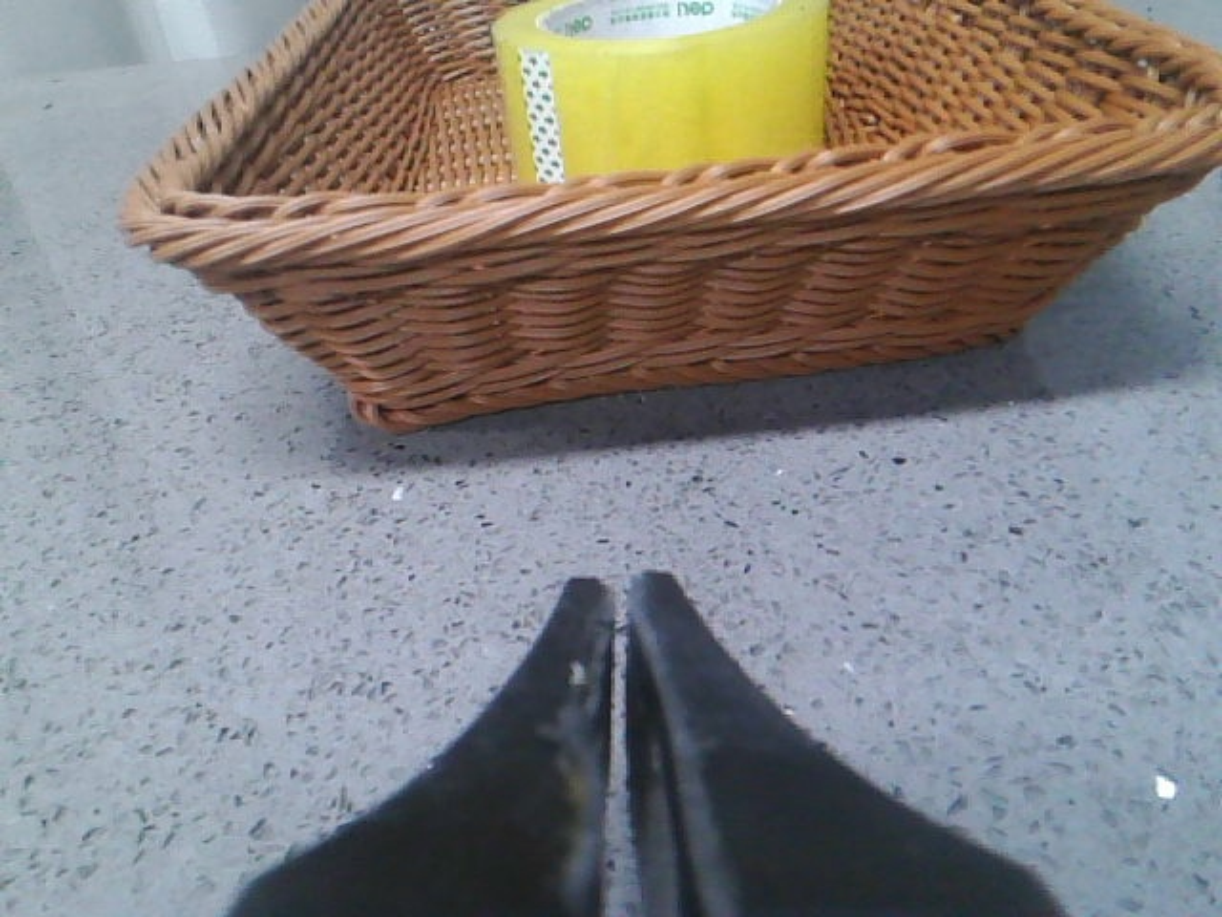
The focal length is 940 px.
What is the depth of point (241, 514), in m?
0.22
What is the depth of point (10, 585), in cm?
20.5
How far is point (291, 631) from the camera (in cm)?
18.6
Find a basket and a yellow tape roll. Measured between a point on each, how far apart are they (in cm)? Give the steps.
Basket: at (1007, 134), depth ≈ 18.3 cm
Yellow tape roll: at (617, 85), depth ≈ 27.4 cm
Gap in the image plane ≈ 8.6 cm
Depth gap = 27.4 − 18.3 = 9.1 cm
Total distance = √(gap in the image plane² + depth gap²) = √(8.6² + 9.1²) = 12.5 cm
